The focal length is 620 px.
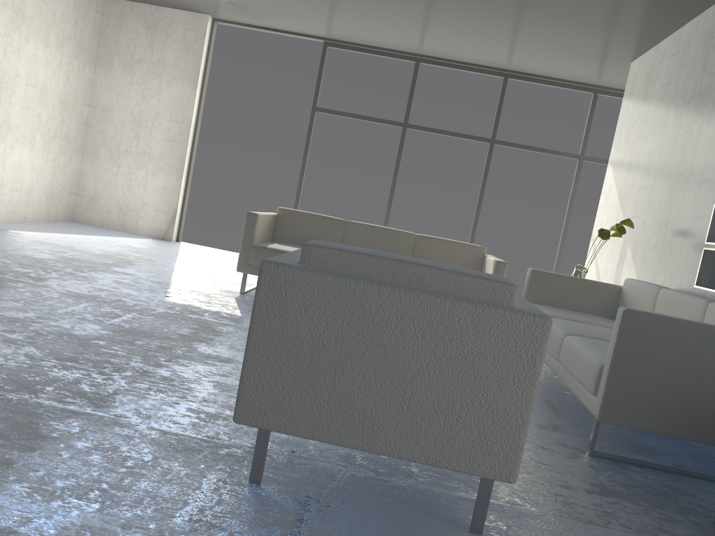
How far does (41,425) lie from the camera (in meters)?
1.74

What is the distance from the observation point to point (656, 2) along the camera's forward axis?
4173 millimetres

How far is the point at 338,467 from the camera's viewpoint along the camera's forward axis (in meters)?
1.84

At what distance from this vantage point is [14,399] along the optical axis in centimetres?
188

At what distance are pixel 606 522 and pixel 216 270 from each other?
4.14m

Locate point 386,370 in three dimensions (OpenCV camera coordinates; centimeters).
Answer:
(7, 26, 157)

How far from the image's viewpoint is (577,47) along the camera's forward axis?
5422mm

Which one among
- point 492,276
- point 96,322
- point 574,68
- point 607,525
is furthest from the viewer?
point 574,68

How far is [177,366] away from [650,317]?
183 centimetres

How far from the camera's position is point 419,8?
5202 mm

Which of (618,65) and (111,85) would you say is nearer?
(618,65)

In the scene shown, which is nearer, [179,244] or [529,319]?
[529,319]

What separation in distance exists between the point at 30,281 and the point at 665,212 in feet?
13.1

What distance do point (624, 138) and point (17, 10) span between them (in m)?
5.42

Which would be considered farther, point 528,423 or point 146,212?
point 146,212

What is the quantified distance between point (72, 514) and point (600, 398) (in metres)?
1.83

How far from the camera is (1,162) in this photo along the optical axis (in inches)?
223

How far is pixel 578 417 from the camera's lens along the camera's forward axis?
290 centimetres

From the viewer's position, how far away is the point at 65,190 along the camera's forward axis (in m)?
6.79

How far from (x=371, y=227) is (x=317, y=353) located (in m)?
3.41

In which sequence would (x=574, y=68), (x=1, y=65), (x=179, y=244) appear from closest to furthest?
(x=1, y=65), (x=574, y=68), (x=179, y=244)

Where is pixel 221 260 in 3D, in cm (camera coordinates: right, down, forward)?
(-134, -7, 612)

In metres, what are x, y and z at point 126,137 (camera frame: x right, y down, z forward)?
(-2.56, -1.45, 6.87)
